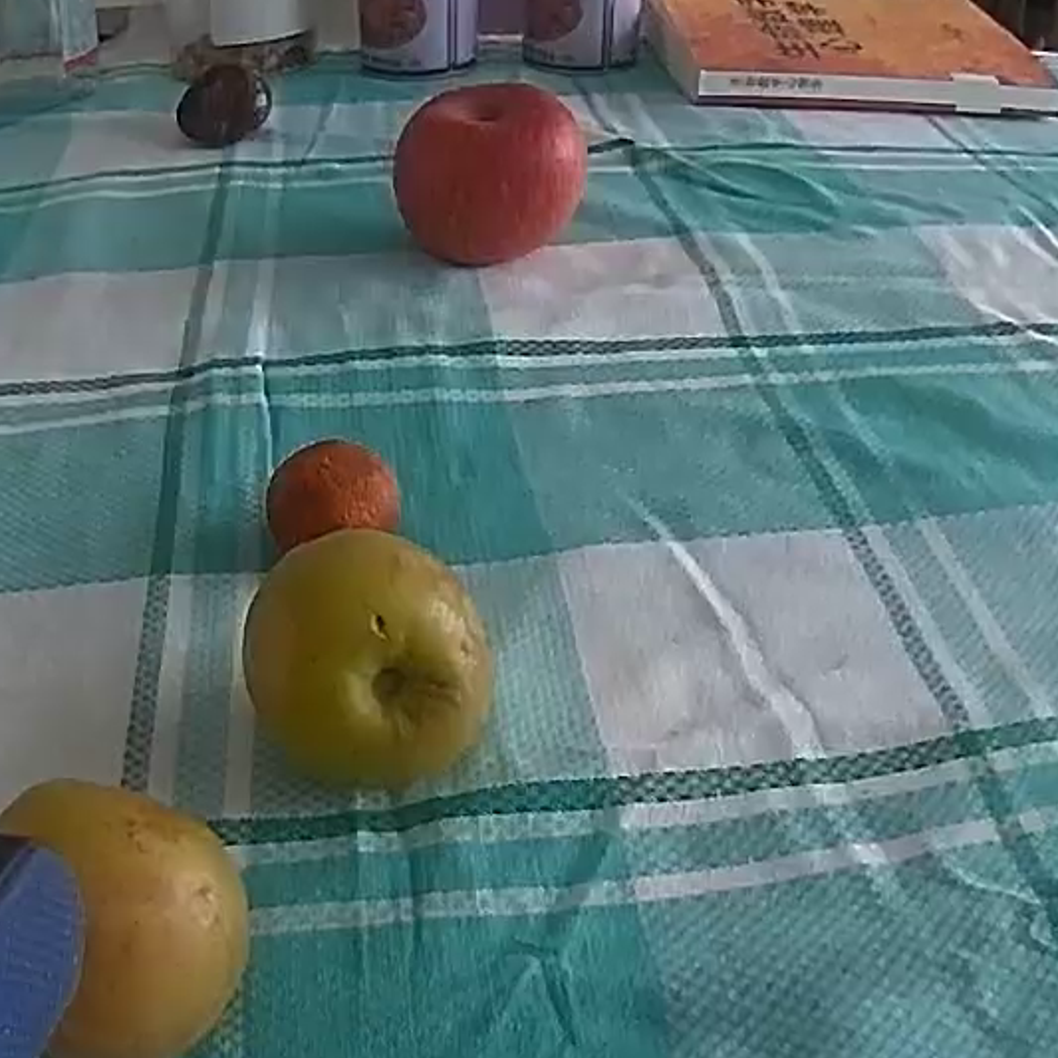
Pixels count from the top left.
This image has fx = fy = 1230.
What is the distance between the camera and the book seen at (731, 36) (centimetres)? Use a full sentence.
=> From the lens, the book seen at (731, 36) is about 59.8 cm away.
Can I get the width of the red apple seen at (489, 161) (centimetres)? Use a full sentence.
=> The red apple seen at (489, 161) is approximately 6.6 cm in width.
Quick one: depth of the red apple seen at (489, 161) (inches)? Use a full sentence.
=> Looking through the camera, the red apple seen at (489, 161) is about 15.7 in away.
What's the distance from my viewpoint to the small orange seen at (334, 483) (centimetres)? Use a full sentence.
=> Looking through the camera, the small orange seen at (334, 483) is about 28.3 cm away.
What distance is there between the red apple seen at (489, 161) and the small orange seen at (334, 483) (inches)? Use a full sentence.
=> The Euclidean distance from the red apple seen at (489, 161) to the small orange seen at (334, 483) measures 6.3 in.
